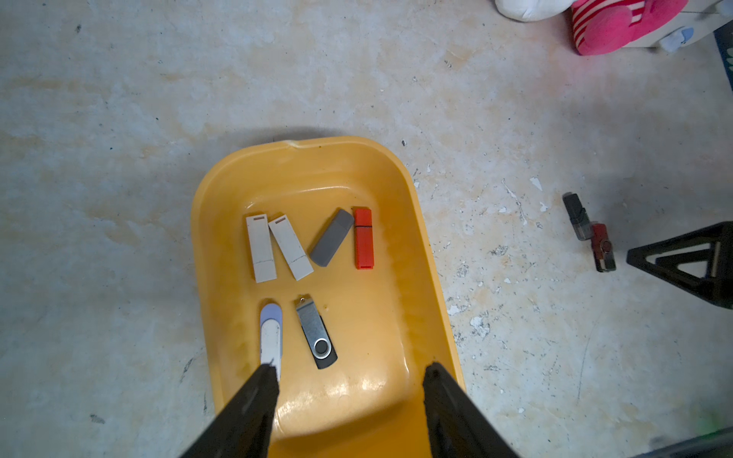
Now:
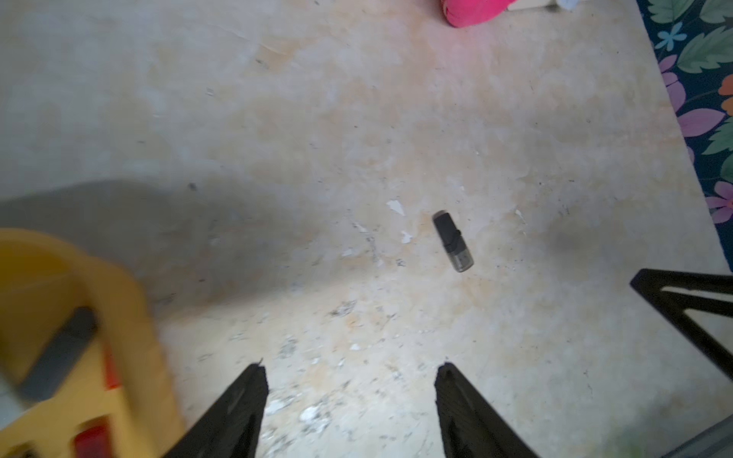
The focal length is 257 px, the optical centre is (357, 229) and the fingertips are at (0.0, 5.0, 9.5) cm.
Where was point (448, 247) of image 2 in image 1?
[574, 220]
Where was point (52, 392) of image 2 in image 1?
[328, 261]
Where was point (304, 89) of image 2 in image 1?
[474, 86]
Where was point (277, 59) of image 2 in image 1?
[457, 62]
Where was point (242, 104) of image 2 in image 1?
[435, 90]
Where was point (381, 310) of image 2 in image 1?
[525, 257]
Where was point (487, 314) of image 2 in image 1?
[601, 278]
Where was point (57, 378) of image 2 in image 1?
[332, 252]
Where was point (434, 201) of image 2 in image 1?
[563, 184]
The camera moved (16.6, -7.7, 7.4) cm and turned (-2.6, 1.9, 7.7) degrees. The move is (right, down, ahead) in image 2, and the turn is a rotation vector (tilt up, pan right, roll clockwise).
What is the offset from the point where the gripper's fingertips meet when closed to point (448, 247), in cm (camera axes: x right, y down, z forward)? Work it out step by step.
Same point in image 1: (574, 220)
Lens distortion: small
Without the rotation = (574, 220) rotated by (2.6, -1.9, -7.7) degrees = (557, 181)
Disparity in x = 557 - 448 = 109 px
Pixels from centre = 557 - 357 = 200 px
Depth = (focal length × move right - pixels from centre × move ahead) / disparity = (257 × 16.6 - 200 × 7.4) / 109 = (4266.2 - 1480) / 109 = 2786.2 / 109 = 25.6 cm
Right of the camera = (x - centre x) × depth / focal length = (448 - 357) × 25.6 / 257 = 9.1 cm
Down from the camera = (y - centre y) × depth / focal length = (247 - 229) × 25.6 / 257 = 1.8 cm
Offset = (right, down, depth) - fingertips = (9.1, 1.8, 25.6) - (0.0, 5.0, 9.5) = (9.1, -3.2, 16.1) cm
Between the fingers? no
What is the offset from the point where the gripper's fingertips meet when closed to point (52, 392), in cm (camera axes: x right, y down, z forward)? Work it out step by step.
Same point in image 1: (328, 261)
Lens distortion: small
Without the rotation = (328, 261) rotated by (2.6, -1.9, -7.7) degrees = (323, 254)
Disparity in x = 323 - 52 = 271 px
Pixels from centre = 323 - 357 = -34 px
Depth = (focal length × move right - pixels from centre × move ahead) / disparity = (257 × 16.6 - (-34) × 7.4) / 271 = (4266.2 - (-251.6)) / 271 = 4517.8 / 271 = 16.7 cm
Right of the camera ≈ -19.9 cm
Down from the camera ≈ 10.0 cm
Offset = (right, down, depth) - fingertips = (-19.9, 10.0, 16.7) - (0.0, 5.0, 9.5) = (-19.9, 5.0, 7.2) cm
Between the fingers? no
